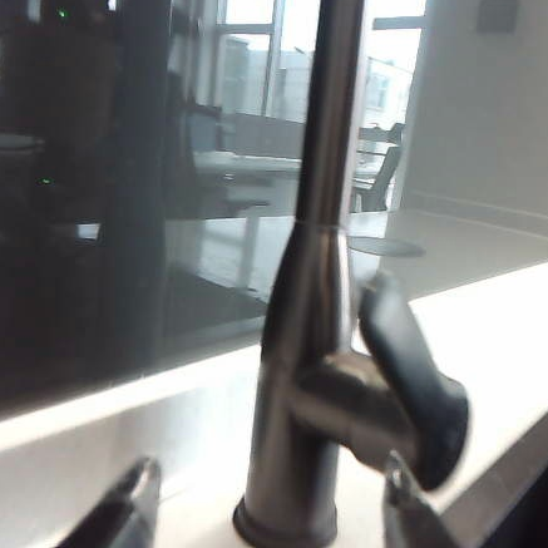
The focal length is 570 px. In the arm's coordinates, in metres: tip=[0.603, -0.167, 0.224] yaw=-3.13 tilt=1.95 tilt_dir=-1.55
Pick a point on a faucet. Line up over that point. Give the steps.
Faucet: pixel (310, 361)
Going straight down, the gripper lands: below the picture
Error right in the picture ≈ 0.004 m
Error up in the picture ≈ 0.139 m
Picture right, in the arm's axes = (cos(yaw), sin(yaw)) = (cos(-3.13), sin(-3.13)) = (-1.000, -0.012)
Picture up, in the arm's axes = (-sin(yaw), cos(yaw)) = (0.012, -1.000)
Move = error right · picture right + error up · picture up = 0.004 · (-1.000, -0.012) + 0.139 · (0.012, -1.000) = (-0.002, -0.139) m
New position = tip + move = (0.603, -0.167) + (-0.002, -0.139) = (0.601, -0.306) m
Length of the move = √((-0.002)² + (-0.139)²) = 0.139 m
Lined up before moving (within 0.02 m)? 0.139 ≥ 0.02, so no
